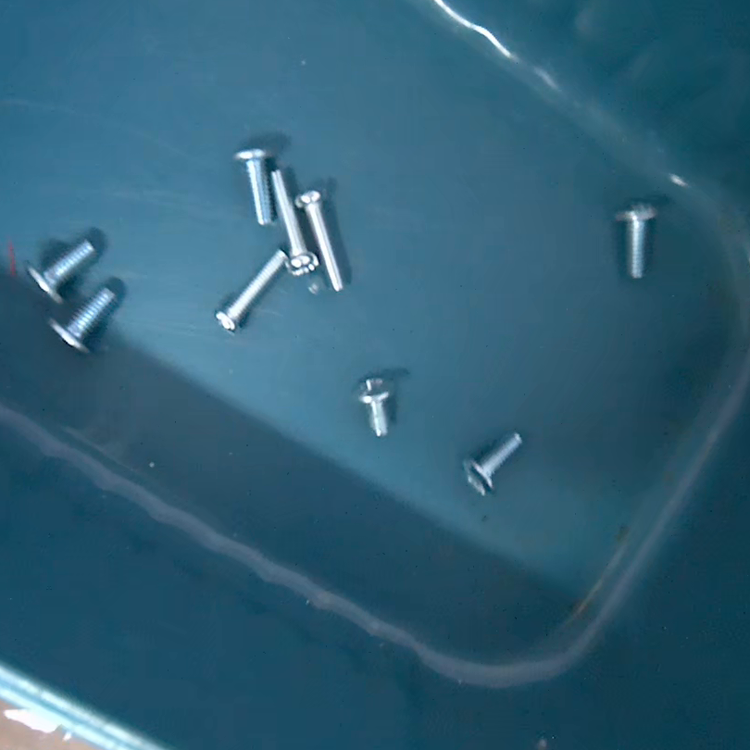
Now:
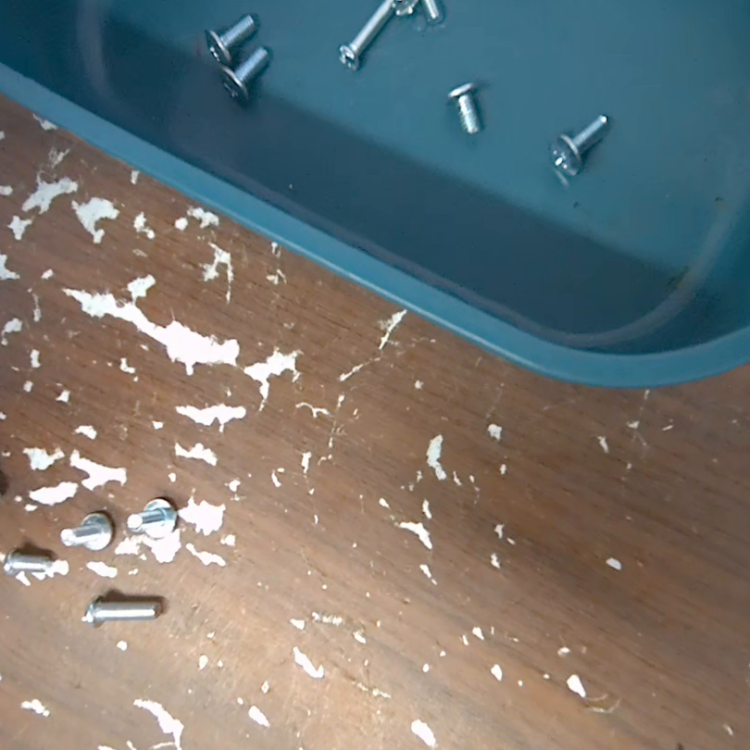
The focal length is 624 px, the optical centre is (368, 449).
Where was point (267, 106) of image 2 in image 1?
[115, 355]
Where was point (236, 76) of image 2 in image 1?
[70, 330]
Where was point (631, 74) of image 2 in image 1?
[549, 385]
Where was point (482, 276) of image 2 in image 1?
[381, 590]
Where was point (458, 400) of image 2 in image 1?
hidden
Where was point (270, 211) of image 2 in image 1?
[151, 748]
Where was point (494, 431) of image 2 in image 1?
hidden
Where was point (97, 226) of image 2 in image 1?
out of view
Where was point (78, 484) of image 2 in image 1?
out of view
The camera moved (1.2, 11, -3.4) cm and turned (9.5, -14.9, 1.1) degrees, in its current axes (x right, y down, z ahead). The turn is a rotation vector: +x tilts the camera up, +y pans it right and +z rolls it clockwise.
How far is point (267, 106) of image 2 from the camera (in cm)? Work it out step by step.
Match in image 1: (115, 355)
Lens distortion: small, but non-square pixels can throw off triangulation
Depth ≈ 20.2 cm
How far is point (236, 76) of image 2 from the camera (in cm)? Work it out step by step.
Match in image 1: (70, 330)
Lens distortion: small, but non-square pixels can throw off triangulation
Depth ≈ 19.7 cm
